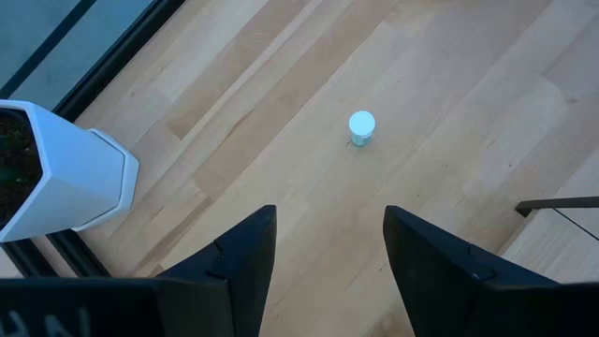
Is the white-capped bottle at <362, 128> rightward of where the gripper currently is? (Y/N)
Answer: Y
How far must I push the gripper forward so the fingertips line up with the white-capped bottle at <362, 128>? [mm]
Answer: 213 mm
